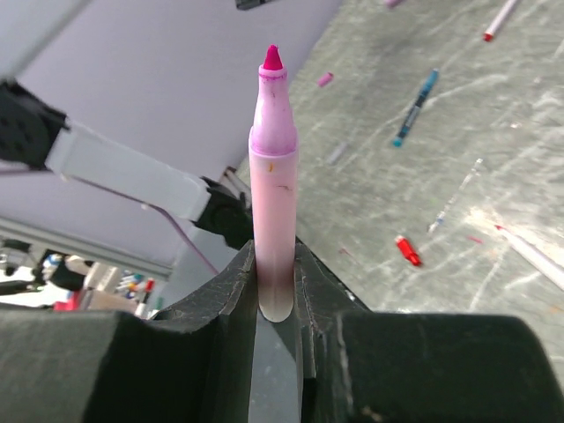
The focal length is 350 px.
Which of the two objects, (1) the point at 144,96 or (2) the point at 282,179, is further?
(1) the point at 144,96

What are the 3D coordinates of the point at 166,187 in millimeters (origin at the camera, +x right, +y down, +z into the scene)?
(-164, -30, 467)

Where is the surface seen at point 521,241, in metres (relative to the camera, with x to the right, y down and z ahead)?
(0.213, 0.030, 0.313)

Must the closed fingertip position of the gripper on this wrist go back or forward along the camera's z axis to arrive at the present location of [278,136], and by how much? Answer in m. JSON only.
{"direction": "back", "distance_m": 0.057}

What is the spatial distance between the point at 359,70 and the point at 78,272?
3.725 ft

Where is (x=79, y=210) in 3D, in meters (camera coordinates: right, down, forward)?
(-0.438, 0.001, 0.720)

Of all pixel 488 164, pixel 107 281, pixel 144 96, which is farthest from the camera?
pixel 107 281

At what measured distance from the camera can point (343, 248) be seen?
47.4cm

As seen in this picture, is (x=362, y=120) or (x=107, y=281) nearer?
(x=362, y=120)

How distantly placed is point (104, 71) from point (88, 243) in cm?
35.8

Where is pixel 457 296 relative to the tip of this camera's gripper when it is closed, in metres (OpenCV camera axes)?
(0.172, 0.067, 0.190)

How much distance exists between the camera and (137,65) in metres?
0.663

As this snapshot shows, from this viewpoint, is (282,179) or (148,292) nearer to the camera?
(282,179)

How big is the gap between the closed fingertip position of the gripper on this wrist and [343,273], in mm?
323

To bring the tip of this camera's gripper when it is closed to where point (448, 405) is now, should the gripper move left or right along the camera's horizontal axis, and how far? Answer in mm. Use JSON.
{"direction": "right", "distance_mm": 19}

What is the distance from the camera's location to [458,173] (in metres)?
0.391

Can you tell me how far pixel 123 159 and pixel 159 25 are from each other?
0.366 m

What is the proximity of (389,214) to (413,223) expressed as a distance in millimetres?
37

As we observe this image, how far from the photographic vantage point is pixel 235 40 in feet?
2.365

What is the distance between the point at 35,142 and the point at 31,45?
0.099 meters

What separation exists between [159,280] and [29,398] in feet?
2.968

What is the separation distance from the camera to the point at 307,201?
1.873 feet

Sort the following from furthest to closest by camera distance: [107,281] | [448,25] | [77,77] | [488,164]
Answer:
1. [107,281]
2. [77,77]
3. [448,25]
4. [488,164]

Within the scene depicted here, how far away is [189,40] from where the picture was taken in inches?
26.94

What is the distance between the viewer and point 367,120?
21.17 inches

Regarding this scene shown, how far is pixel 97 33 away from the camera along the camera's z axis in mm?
617

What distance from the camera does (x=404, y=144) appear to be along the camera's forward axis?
465mm
